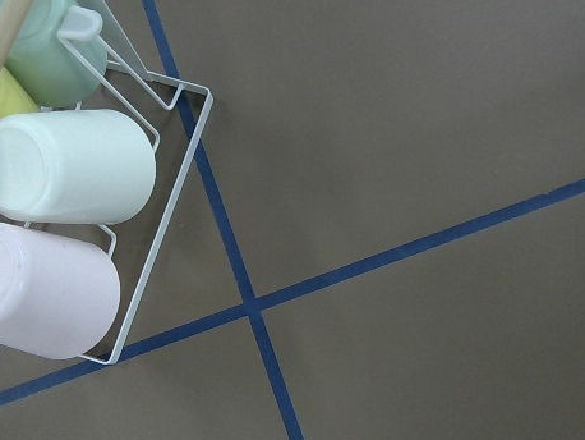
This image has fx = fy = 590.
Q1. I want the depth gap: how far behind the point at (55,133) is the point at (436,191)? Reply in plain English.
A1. Estimated 13.9 cm.

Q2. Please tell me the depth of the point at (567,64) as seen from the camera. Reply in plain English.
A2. Maybe 47.2 cm.

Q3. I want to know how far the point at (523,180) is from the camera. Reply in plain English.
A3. Approximately 45.2 cm.

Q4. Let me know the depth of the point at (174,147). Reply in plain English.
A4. 48.0 cm or so.

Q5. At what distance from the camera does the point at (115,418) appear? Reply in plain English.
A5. Somewhere near 43.1 cm.

